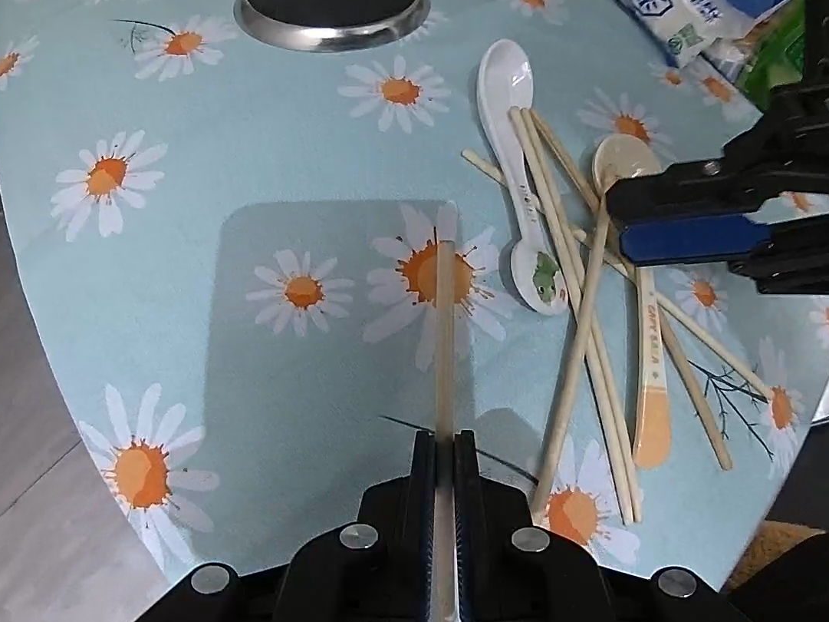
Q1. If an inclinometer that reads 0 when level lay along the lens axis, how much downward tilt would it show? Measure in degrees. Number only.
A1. 67

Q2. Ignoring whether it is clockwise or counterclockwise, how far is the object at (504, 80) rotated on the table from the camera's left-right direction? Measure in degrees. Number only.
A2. 88

